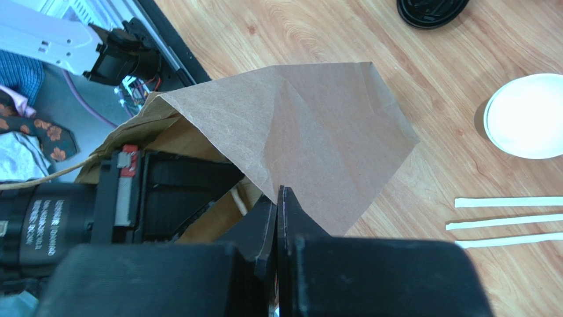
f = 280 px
<question>Could you tell me how far apart the surface at (190, 206) and the surface at (121, 229) really are, in mm? A rough figure will do.</question>
<answer>48 millimeters</answer>
<question>What is the distance between the surface at (471, 169) and the surface at (223, 134), measured point to point, in mm? A rough figure will do.</question>
<answer>417 millimeters</answer>
<question>the surface at (221, 300) or the surface at (471, 169) nearer to camera</question>
<answer>The surface at (221, 300)</answer>
<question>What's the distance to the surface at (298, 34) from the camera position, in mm? A rough figure will do.</question>
<answer>472 millimeters</answer>
<question>Tell me if the surface at (190, 206) is nearer to the camera than 260 millimeters. True or false?</question>
<answer>True</answer>
<question>Report the depth value at the surface at (121, 229). Answer in mm. A rough figure will do.</question>
<answer>169 millimeters</answer>
